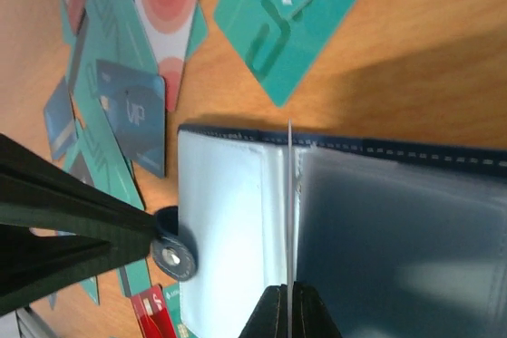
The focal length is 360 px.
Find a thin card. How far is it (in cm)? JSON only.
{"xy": [59, 118], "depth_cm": 30.7}
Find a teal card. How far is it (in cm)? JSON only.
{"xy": [278, 49], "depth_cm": 12.2}
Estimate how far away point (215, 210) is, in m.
0.14
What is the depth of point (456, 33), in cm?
8.3
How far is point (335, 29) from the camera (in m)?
0.10
